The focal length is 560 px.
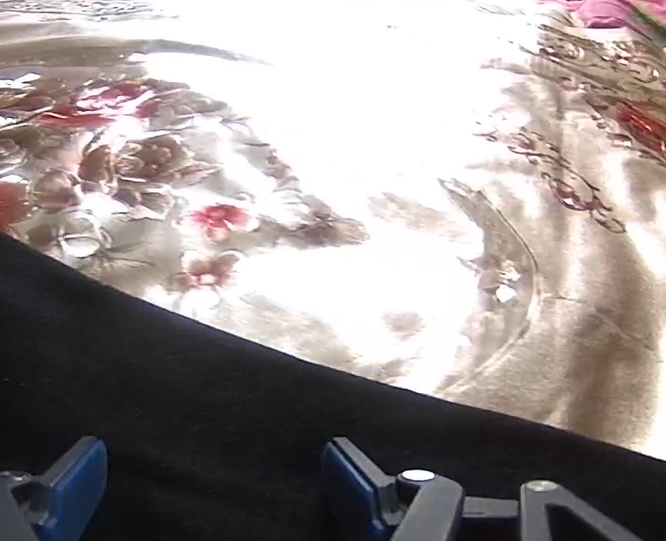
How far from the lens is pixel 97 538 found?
137 mm

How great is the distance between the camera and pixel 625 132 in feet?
1.445

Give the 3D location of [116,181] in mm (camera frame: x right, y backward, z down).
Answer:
(-121, -307, -53)

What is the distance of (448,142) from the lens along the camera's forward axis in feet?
1.281

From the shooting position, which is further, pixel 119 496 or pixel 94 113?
pixel 94 113

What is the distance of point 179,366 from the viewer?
182 mm

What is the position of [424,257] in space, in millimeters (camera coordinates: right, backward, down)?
(43, -266, -6)

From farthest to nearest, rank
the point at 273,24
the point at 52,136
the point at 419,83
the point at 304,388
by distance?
the point at 273,24
the point at 419,83
the point at 52,136
the point at 304,388

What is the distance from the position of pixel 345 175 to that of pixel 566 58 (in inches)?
15.05

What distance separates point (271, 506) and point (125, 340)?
0.079 metres

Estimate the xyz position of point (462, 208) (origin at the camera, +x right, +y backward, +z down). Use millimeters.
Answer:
(72, -311, -34)

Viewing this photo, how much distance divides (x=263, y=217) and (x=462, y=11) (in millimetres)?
549

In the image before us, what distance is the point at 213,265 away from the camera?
0.830 feet

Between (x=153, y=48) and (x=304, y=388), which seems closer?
(x=304, y=388)

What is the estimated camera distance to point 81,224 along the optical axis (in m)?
0.271

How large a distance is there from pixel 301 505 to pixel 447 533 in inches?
3.38

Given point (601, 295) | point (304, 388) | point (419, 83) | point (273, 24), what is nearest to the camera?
point (304, 388)

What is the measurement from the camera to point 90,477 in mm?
104

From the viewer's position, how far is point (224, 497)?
0.151 metres

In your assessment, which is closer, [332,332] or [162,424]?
[162,424]

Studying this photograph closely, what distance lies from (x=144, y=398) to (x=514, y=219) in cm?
22.6

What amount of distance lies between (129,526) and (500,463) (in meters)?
0.111

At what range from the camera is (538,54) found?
54.6 centimetres
